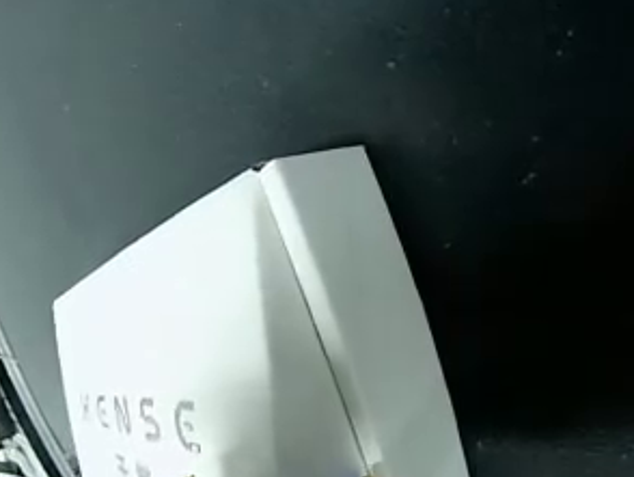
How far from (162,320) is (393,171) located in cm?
7.9

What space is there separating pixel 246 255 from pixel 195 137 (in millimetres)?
89

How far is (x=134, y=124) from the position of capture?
0.196m

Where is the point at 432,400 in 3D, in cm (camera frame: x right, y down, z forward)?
(3.3, 4.5, 12.0)

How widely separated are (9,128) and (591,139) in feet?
1.277

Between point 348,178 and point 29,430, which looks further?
point 29,430

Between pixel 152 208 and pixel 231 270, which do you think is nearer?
pixel 231 270

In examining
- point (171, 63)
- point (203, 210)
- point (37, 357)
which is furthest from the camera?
point (37, 357)

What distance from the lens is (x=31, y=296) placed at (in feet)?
1.271

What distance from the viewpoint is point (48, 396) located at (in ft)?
1.563

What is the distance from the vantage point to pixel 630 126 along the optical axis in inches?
3.32

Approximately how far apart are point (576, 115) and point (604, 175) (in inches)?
0.60

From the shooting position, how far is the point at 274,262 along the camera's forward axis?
0.332ft

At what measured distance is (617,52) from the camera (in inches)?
3.21

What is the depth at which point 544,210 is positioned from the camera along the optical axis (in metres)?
0.103

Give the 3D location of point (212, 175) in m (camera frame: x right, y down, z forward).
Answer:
(-0.040, -0.025, 0.173)

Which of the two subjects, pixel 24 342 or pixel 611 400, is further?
pixel 24 342

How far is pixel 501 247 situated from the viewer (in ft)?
0.369

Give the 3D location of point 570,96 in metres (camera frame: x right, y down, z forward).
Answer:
(0.059, -0.036, 0.092)

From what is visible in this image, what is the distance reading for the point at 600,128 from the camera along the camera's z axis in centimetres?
8.9

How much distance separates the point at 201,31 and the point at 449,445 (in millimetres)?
166

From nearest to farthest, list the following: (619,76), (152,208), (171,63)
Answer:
(619,76) < (171,63) < (152,208)

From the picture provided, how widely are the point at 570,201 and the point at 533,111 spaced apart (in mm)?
23
